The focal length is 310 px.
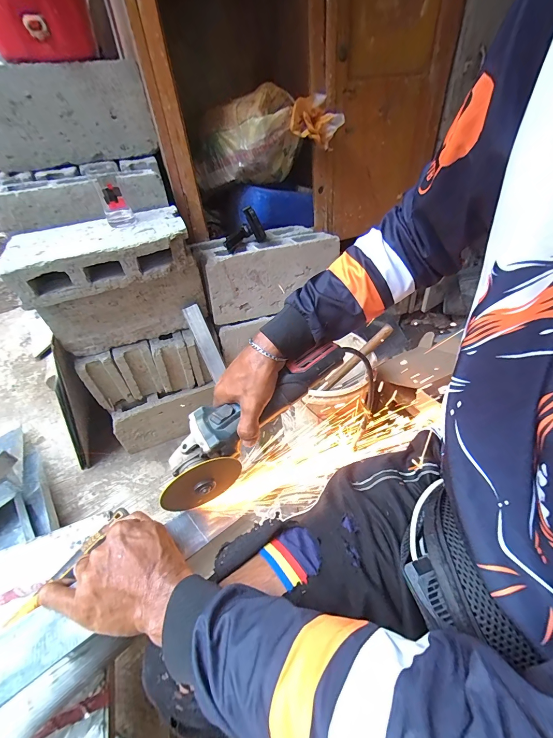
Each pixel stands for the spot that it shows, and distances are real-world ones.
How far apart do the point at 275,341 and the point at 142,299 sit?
0.609m

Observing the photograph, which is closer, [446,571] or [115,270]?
[446,571]

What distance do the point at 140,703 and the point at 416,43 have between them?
182.7 cm

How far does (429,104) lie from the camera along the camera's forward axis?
1033mm

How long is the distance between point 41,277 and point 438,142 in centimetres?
131.3

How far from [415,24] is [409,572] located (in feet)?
4.520

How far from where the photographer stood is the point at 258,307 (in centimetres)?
92.8

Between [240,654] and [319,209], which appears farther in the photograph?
[319,209]

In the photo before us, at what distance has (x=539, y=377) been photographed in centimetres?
18.5

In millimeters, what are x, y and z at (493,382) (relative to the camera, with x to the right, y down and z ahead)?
(142, 9, 203)

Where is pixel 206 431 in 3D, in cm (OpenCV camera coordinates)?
(-8.6, 7.7, 38.2)

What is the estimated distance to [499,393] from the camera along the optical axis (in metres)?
0.203

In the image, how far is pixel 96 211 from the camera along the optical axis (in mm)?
780

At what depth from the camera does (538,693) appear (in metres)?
0.123

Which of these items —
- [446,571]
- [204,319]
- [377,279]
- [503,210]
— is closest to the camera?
[503,210]

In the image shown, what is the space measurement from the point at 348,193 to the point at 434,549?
1.148 meters

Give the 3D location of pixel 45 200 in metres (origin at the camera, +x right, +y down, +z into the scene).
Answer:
(-0.543, -0.396, 0.731)

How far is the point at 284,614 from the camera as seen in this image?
9.05 inches

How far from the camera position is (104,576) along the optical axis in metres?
0.289

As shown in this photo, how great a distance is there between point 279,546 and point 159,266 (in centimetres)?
65.4

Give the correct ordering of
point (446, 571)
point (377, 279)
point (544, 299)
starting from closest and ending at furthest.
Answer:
point (544, 299), point (446, 571), point (377, 279)

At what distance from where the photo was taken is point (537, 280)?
0.173 m

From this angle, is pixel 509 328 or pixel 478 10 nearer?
pixel 509 328
